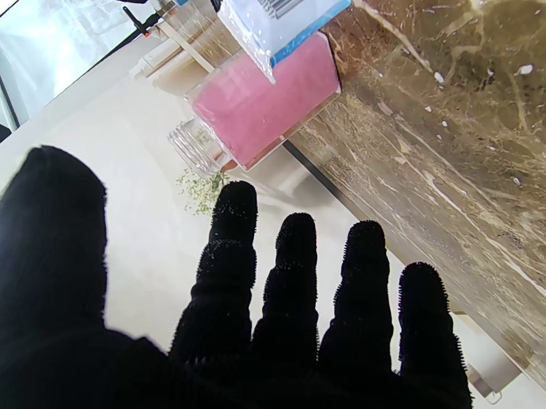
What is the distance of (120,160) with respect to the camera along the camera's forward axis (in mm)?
893

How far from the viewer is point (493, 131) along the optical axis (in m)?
0.15

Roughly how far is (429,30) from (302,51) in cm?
9.3

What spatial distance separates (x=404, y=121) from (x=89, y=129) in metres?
1.05

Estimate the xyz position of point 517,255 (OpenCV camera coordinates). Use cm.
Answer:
(16.5, 3.5, 21.4)

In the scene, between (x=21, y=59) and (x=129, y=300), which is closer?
(x=129, y=300)

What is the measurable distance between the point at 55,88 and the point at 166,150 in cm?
199.7

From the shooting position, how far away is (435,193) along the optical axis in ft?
0.81

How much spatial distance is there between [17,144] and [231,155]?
3.790 feet

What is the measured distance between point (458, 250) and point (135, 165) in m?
0.82

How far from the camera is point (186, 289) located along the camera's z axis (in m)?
0.69

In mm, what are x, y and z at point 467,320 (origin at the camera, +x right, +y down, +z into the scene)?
(305, 183, 494)

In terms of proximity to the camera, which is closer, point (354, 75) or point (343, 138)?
point (354, 75)

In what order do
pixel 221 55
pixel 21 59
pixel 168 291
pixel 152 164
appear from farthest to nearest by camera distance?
pixel 21 59
pixel 152 164
pixel 168 291
pixel 221 55

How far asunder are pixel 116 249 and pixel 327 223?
1.772 feet

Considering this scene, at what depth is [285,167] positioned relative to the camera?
0.71 m

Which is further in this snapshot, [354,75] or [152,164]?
[152,164]

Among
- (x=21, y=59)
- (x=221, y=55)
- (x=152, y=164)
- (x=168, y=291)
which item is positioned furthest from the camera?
(x=21, y=59)

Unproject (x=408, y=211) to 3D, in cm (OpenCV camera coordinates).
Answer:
(13.8, 0.7, 32.1)

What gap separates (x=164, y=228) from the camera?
0.77m

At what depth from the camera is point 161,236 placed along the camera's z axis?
0.76 metres

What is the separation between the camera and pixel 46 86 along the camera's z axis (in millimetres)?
2230

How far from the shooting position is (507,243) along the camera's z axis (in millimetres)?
213
